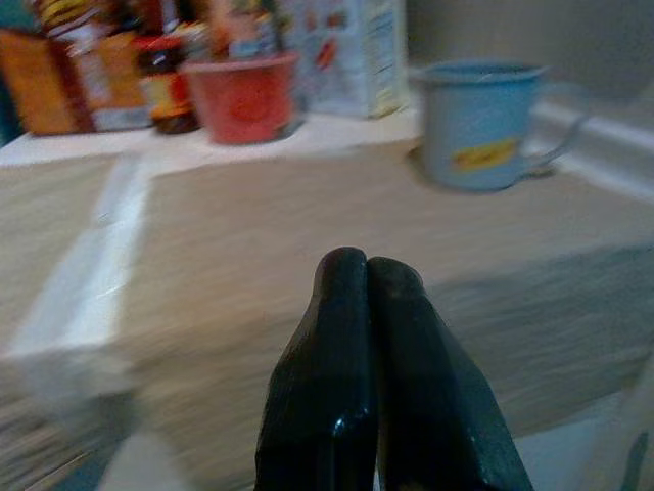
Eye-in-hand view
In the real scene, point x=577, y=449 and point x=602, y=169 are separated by 0.258 m, point to point.
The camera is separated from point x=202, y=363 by 0.205 m.
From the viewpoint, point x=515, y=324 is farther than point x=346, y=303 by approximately 0.180 m.
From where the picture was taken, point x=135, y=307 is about 0.212 m away.
